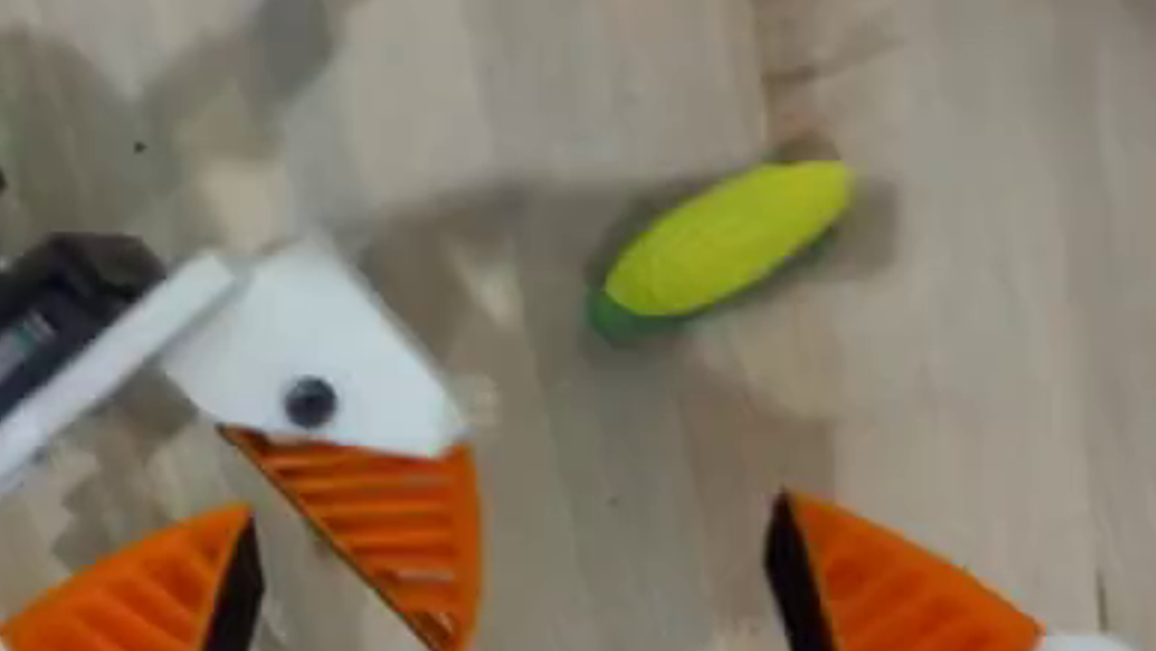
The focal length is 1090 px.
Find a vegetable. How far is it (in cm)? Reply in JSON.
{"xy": [720, 242], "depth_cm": 34.5}
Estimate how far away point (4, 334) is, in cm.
19.6
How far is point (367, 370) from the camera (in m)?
0.215
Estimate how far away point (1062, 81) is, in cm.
35.6
